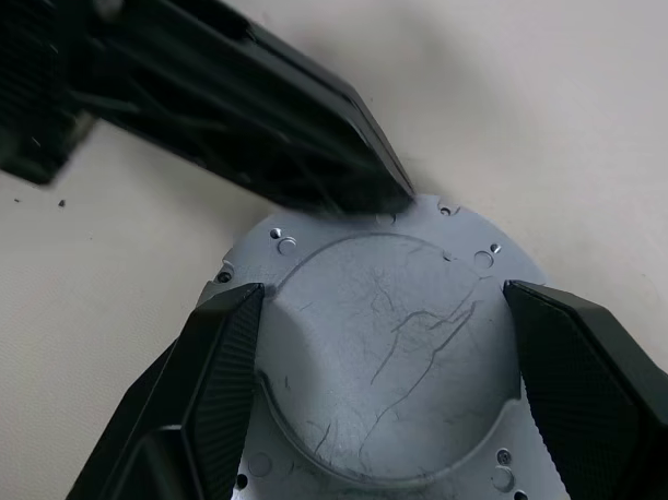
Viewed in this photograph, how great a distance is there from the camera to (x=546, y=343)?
0.080 m

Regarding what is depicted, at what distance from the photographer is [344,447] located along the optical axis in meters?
0.085

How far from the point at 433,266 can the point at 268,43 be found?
0.059 meters

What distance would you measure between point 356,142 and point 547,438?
6.7cm

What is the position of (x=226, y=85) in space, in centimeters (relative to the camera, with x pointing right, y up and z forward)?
(-1.8, 2.8, 7.3)

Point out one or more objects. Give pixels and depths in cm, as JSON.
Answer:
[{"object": "lid", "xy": [393, 368], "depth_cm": 9.2}]

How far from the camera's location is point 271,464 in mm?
85

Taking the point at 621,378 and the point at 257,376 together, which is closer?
the point at 621,378

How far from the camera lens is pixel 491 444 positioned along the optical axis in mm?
86

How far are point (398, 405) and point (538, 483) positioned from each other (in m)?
0.031

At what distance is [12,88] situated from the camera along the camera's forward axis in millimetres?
71

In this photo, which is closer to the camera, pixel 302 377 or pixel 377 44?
pixel 302 377

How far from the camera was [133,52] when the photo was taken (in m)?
0.068

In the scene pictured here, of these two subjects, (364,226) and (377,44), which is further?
(377,44)

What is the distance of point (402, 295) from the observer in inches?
3.84

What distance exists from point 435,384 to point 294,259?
1.65 inches

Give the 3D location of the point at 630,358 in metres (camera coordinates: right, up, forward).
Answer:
(0.044, -0.016, 0.064)

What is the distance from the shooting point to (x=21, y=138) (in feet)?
0.262
